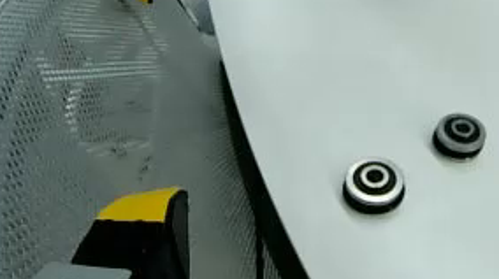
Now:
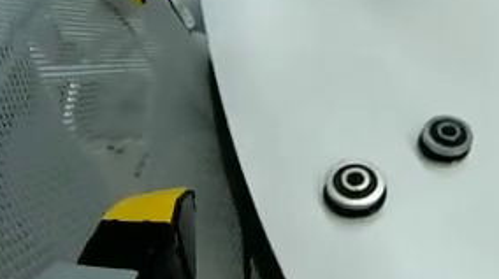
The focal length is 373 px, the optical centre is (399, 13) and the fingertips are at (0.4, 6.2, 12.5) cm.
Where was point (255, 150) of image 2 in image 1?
[271, 149]
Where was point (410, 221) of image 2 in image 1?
[427, 219]
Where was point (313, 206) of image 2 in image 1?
[333, 203]
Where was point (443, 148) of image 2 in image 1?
[457, 144]
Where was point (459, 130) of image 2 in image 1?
[472, 127]
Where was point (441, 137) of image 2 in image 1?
[456, 134]
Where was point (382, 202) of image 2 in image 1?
[400, 198]
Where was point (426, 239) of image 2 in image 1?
[444, 235]
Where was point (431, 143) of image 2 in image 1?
[445, 139]
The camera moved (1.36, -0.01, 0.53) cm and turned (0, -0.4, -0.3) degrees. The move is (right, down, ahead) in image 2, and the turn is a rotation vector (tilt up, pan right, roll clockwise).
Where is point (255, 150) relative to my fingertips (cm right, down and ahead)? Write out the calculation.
Match in image 1: (271, 149)
Lens distortion: too large to triangulate
Estimated depth ≈ 27.0 cm
Right of the camera ≈ -11.6 cm
Down from the camera ≈ 11.0 cm
From the fingertips = (right, down, depth) - fingertips = (-11.6, 11.0, 27.0) - (0.4, 6.2, 12.5) = (-12.0, 4.8, 14.5) cm
Would the fingertips close on that exact spot? no
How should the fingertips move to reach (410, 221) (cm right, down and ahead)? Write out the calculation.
Match in image 1: (427, 219)
Lens distortion: too large to triangulate
Estimated depth ≈ 23.2 cm
Right of the camera ≈ 0.7 cm
Down from the camera ≈ 14.6 cm
From the fingertips = (right, down, depth) - fingertips = (0.7, 14.6, 23.2) - (0.4, 6.2, 12.5) = (0.3, 8.4, 10.7) cm
Would the fingertips close on that exact spot? no
